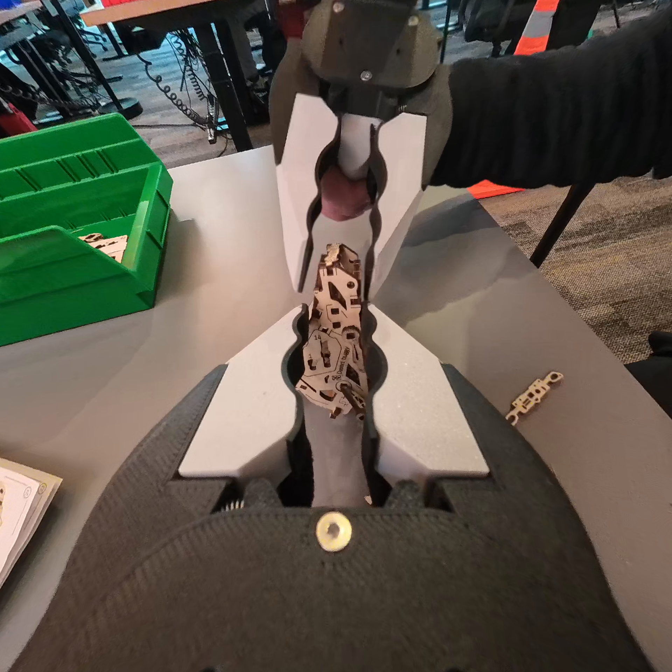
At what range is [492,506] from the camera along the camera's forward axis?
5.6cm

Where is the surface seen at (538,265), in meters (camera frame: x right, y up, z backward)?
(0.468, 0.162, -0.653)

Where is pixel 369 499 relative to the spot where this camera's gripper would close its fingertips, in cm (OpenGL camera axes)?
(2.0, -11.4, -1.8)

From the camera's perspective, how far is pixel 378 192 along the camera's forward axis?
0.508ft

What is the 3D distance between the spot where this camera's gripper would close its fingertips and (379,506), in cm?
12.1

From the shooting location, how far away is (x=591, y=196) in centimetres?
131.7

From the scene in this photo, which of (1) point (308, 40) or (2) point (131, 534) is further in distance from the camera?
(1) point (308, 40)

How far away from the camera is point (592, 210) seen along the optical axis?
4.138ft

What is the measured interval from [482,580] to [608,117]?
12.90 inches

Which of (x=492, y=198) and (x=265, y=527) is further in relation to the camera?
(x=492, y=198)

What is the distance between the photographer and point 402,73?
0.480 ft

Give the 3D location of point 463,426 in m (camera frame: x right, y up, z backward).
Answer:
(0.033, -0.023, -0.072)

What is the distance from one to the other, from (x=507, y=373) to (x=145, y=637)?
223 mm

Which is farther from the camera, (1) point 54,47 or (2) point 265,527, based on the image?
(1) point 54,47

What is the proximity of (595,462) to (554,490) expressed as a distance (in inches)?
6.26

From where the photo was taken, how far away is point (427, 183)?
0.15 m

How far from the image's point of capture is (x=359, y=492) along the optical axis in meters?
0.17

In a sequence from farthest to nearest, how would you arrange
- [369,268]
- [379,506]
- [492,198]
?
[492,198]
[379,506]
[369,268]

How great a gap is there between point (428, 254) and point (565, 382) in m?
0.15

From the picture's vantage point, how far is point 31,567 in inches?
6.78

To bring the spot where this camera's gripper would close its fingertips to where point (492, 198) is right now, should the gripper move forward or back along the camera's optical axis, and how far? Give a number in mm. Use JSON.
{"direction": "forward", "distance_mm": 1243}

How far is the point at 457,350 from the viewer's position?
8.56 inches

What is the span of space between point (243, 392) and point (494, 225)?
1.014ft

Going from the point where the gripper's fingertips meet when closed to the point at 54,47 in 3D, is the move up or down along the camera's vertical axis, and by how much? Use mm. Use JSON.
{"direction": "up", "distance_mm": 2926}

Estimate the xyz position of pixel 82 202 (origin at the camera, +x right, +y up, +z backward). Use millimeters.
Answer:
(-318, 168, -354)

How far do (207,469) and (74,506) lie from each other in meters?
0.21

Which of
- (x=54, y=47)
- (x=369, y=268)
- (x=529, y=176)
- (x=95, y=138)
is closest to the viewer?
(x=369, y=268)
